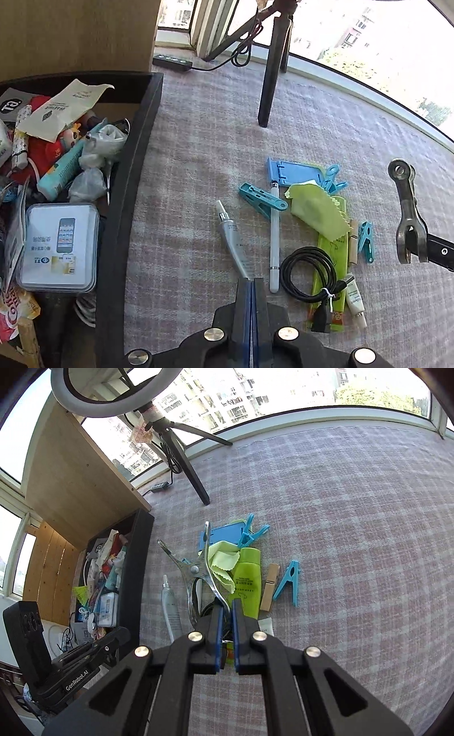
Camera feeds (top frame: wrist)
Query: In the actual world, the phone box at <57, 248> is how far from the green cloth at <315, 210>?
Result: 0.241 m
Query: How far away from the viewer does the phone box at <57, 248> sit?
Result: 0.143 m
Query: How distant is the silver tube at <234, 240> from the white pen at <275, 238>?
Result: 0.042 m
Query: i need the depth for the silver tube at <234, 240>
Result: 0.234 m
